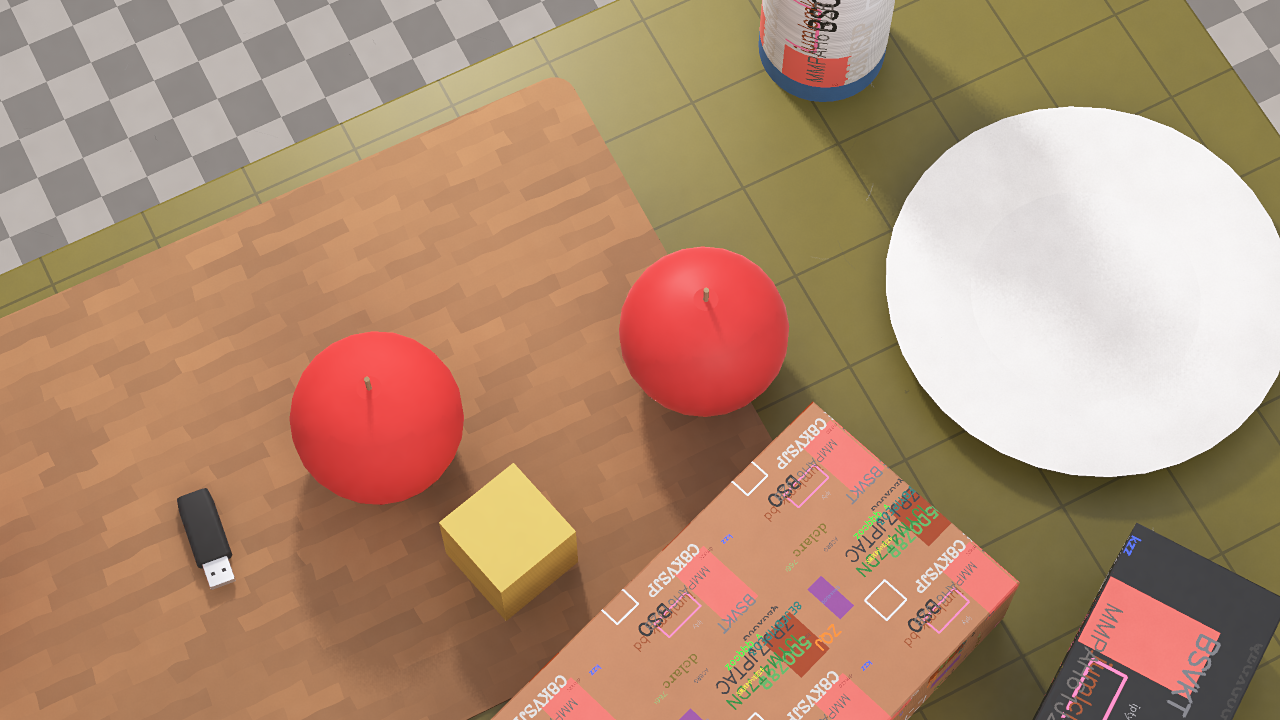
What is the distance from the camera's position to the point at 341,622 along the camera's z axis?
113.1 centimetres

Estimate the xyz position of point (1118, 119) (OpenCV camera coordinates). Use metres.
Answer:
(0.238, -0.119, 1.218)

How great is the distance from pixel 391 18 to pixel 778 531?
4.444 feet

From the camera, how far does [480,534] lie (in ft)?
3.614

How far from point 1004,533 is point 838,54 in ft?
0.807

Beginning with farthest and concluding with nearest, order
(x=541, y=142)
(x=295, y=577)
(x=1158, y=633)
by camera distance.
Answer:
(x=541, y=142) → (x=295, y=577) → (x=1158, y=633)

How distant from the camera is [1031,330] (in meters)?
1.185

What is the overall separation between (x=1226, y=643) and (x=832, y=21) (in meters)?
0.343

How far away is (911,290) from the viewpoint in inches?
46.60

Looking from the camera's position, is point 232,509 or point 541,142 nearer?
point 232,509

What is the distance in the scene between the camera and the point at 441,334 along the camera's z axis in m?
1.187

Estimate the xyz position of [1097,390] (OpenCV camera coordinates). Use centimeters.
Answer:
(21.9, 1.5, 117.3)

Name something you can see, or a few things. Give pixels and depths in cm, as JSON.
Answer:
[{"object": "plug", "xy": [206, 536], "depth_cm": 113.8}]

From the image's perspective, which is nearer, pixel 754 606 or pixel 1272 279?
pixel 754 606

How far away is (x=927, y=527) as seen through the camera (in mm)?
1091

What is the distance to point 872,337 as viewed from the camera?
118.8 cm

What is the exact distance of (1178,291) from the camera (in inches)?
46.97

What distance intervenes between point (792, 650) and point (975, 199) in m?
0.265
